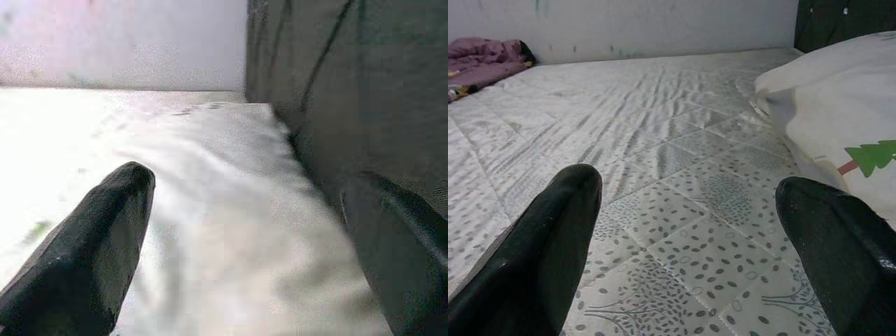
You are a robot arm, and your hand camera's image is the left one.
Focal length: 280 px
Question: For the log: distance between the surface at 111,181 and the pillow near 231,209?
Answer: 15.3cm.

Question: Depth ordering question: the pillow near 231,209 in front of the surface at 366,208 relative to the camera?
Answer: No.

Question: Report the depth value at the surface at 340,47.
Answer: 29.0cm.

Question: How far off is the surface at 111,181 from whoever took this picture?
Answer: 8.1cm.

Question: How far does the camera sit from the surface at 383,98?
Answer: 21.6cm.

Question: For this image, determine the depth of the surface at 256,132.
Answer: 38.6cm.

